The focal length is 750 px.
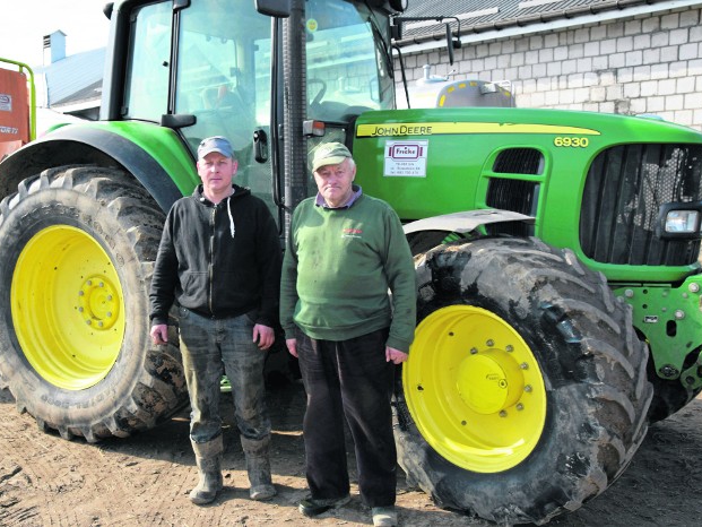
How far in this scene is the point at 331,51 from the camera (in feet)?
14.0

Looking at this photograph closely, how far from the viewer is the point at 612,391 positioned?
296 cm

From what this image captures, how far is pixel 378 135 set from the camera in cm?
414

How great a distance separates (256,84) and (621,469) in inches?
105

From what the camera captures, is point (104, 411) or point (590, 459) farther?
point (104, 411)

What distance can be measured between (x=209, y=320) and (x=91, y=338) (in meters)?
1.40

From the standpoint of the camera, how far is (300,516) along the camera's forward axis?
343 centimetres

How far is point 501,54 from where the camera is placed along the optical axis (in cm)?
1237

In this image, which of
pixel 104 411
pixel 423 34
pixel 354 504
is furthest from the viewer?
pixel 423 34

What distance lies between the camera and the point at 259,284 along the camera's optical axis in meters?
3.64

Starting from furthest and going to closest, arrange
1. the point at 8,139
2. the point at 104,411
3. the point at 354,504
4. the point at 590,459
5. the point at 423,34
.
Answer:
the point at 423,34, the point at 8,139, the point at 104,411, the point at 354,504, the point at 590,459

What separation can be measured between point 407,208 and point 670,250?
1359mm

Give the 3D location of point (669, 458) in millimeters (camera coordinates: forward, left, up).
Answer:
(4203, -1800, -1101)

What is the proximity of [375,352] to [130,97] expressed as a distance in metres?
2.49

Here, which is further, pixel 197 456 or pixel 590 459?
pixel 197 456

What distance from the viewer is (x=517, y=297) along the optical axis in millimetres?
3151

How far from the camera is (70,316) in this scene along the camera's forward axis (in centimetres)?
470

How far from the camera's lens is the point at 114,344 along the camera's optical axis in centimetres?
450

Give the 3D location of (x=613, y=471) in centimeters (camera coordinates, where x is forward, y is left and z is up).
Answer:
(302, -107, -84)

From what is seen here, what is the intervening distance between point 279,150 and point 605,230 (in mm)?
1732

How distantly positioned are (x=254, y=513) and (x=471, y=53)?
10689mm

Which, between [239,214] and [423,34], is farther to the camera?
[423,34]

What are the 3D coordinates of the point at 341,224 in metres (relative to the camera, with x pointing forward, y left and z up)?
(3.27, 0.04, 0.17)
